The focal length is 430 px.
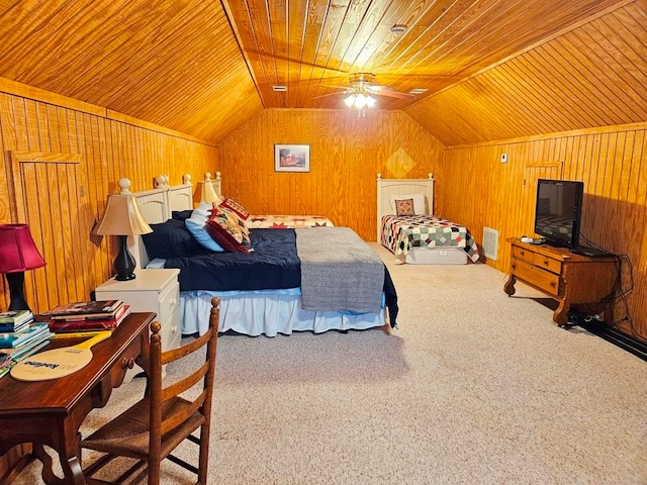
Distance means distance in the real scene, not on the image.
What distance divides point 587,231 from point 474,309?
50.6 inches

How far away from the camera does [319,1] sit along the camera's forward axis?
2.59 metres

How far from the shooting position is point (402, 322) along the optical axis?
12.6 feet

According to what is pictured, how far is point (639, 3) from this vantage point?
2.41m

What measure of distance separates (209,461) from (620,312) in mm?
3489

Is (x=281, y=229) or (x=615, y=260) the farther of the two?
(x=281, y=229)

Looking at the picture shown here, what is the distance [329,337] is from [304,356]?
0.38 meters

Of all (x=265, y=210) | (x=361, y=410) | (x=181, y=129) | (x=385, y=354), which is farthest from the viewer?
(x=265, y=210)

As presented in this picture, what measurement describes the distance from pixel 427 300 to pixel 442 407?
80.0 inches

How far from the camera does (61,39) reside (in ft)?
6.16

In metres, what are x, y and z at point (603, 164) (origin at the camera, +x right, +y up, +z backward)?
(2.51, 0.70, -3.88)

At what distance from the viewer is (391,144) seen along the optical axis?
732 centimetres

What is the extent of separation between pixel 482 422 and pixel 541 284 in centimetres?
209

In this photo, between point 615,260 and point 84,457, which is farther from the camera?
point 615,260

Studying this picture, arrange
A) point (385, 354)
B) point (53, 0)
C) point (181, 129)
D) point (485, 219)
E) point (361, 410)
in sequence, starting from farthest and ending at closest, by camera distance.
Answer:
1. point (485, 219)
2. point (181, 129)
3. point (385, 354)
4. point (361, 410)
5. point (53, 0)

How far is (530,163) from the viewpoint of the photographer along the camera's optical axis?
16.4 feet

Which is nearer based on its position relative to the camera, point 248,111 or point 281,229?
point 281,229

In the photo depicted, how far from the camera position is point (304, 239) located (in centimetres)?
433

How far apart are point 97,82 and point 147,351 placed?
158cm

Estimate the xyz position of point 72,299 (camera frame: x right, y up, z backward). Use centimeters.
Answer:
(-143, -32, -245)

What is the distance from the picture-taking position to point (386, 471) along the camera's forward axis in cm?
197

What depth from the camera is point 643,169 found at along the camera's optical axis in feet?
11.2

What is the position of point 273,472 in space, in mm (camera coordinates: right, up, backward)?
(-228, -1046, -1963)
